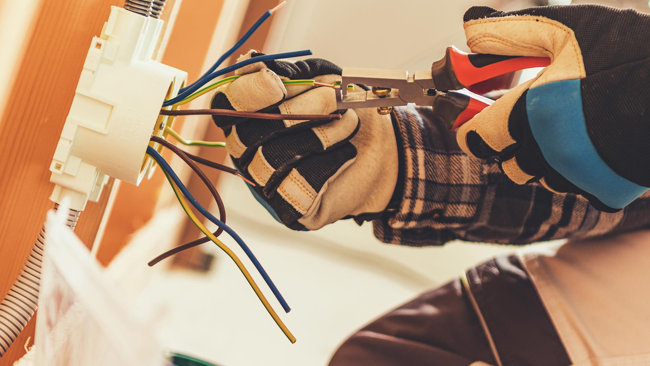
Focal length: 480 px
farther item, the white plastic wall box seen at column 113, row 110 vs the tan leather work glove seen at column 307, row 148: The tan leather work glove
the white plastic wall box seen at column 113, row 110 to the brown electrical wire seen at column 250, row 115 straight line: 75 mm
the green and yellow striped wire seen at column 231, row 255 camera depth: 287 mm
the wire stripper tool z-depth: 298 mm
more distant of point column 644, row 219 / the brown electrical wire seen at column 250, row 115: Point column 644, row 219
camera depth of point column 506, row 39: 283 mm
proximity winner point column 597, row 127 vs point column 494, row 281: Point column 597, row 127
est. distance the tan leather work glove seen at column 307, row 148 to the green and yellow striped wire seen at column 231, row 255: 82 mm
